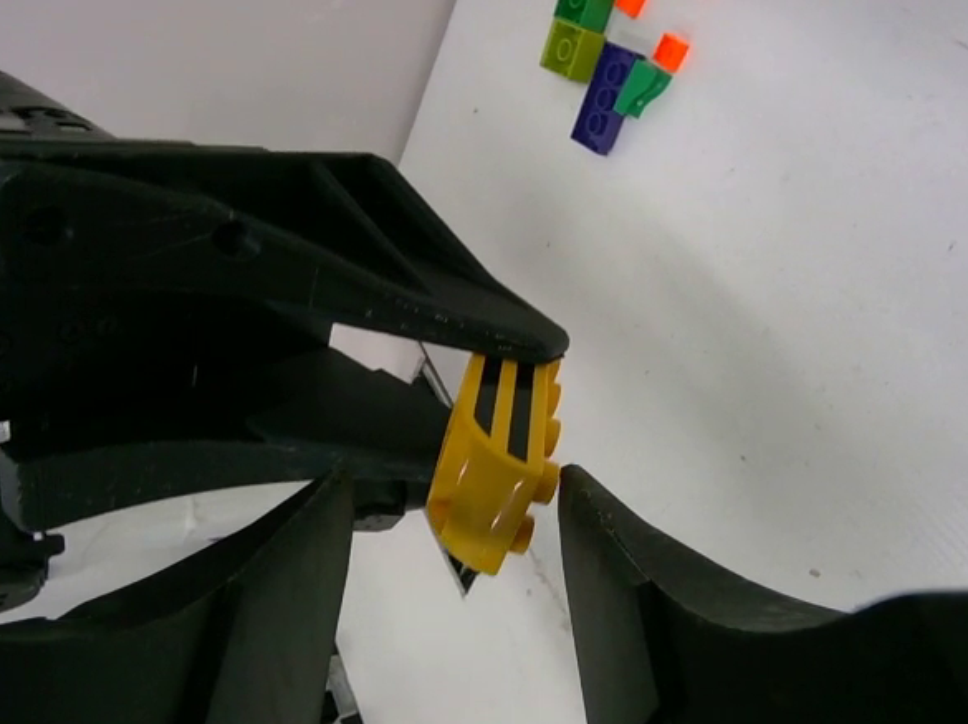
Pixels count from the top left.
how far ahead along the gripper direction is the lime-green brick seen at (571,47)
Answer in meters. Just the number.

0.373

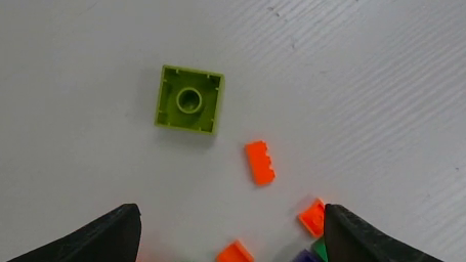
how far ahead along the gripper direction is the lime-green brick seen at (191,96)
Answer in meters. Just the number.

0.087

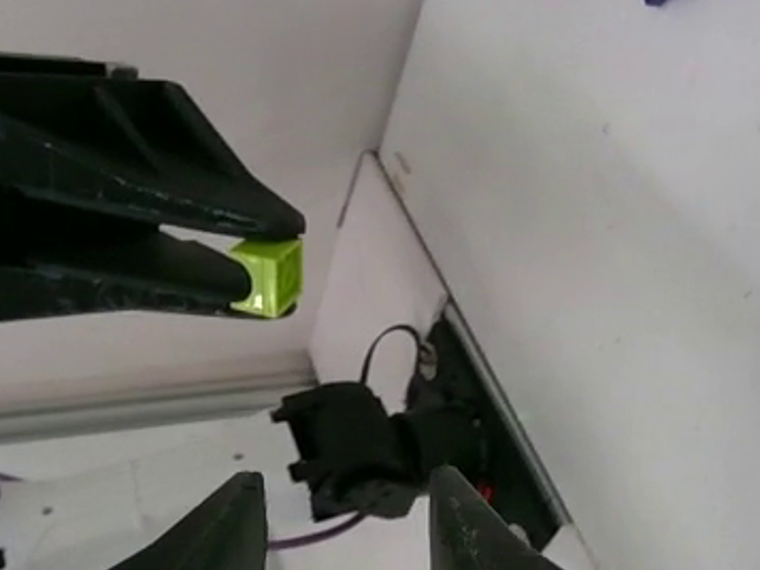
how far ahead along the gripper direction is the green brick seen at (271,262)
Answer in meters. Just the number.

0.070

